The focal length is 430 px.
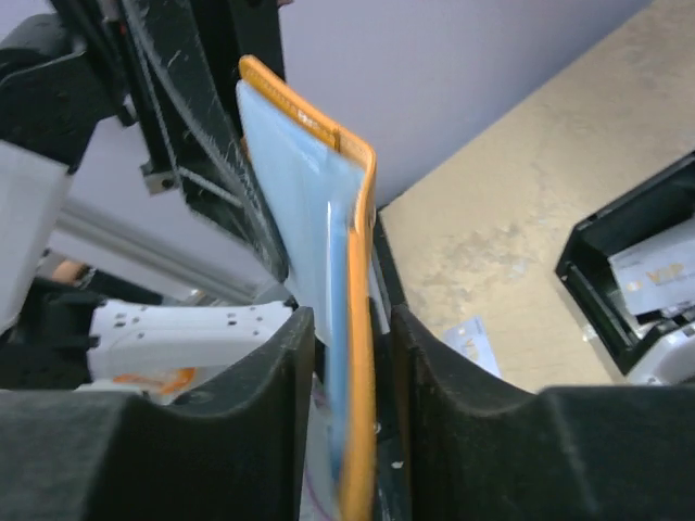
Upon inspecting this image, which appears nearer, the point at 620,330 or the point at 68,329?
the point at 620,330

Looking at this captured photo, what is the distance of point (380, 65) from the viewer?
565 mm

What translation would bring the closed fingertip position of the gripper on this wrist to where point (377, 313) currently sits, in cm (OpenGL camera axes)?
(3.3, -5.1, -45.9)

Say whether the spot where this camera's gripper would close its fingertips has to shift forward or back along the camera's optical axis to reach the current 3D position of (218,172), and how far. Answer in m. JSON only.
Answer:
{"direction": "forward", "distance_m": 0.044}

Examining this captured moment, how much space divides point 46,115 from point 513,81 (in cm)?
57.2

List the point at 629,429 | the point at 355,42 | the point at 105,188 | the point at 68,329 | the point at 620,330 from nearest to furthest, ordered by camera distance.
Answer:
the point at 629,429 → the point at 620,330 → the point at 68,329 → the point at 355,42 → the point at 105,188

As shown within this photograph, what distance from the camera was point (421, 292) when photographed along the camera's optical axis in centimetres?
57.4

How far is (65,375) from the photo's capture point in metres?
0.372

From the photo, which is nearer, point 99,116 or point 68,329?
point 99,116

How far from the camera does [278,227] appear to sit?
0.170 meters

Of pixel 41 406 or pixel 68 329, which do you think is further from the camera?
pixel 68 329

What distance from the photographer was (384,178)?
70.8 cm

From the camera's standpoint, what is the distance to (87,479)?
31mm

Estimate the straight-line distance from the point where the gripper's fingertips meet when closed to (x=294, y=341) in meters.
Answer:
0.046

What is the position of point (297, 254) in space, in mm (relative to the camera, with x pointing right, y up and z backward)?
(-22, 4, -161)

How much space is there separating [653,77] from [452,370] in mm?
552

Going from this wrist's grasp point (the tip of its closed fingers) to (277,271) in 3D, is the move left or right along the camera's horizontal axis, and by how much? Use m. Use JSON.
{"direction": "left", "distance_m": 0.031}

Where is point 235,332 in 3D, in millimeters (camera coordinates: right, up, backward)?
(-122, -68, -436)

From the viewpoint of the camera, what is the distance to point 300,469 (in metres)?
0.103

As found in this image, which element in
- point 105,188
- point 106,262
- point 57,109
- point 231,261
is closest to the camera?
point 57,109

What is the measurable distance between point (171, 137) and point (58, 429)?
0.182 m

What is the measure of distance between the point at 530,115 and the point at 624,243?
0.248 metres

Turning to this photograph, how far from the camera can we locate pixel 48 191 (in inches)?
10.66

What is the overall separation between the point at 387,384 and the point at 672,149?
40.4 centimetres

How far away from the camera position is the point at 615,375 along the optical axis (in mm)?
380

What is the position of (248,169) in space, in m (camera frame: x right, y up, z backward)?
(-0.042, 0.038, -0.170)

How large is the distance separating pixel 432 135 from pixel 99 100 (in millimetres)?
510
